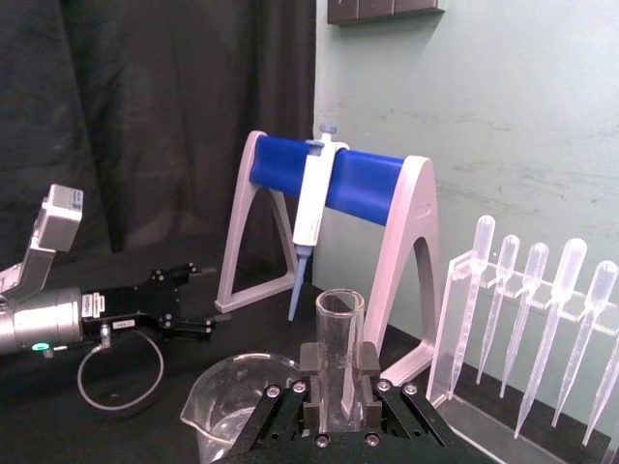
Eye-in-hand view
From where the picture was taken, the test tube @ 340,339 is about 13.7 centimetres away.
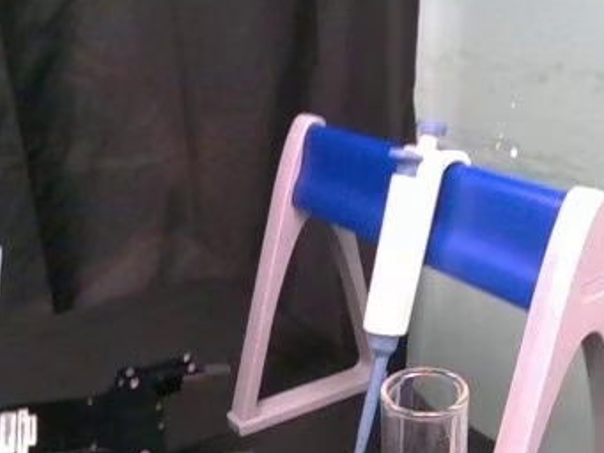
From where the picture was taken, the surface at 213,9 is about 86.1 centimetres away.
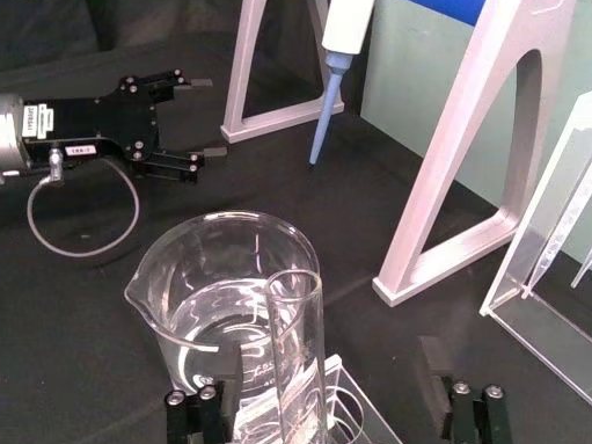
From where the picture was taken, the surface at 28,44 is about 67.2 centimetres away.
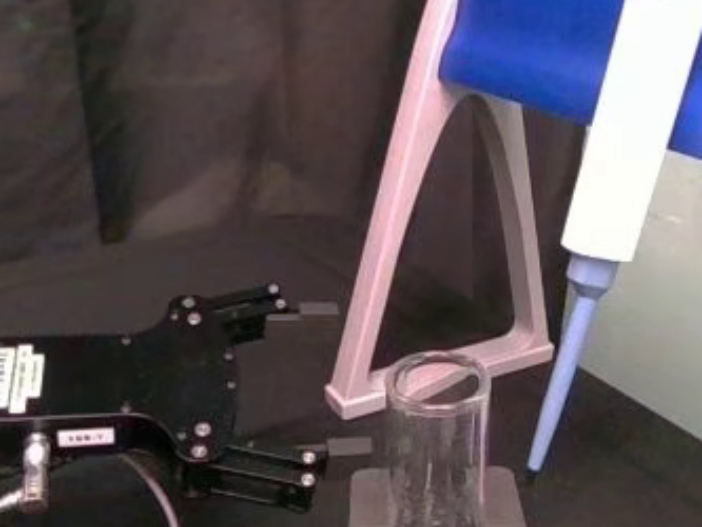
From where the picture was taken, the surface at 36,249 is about 74.0 centimetres away.
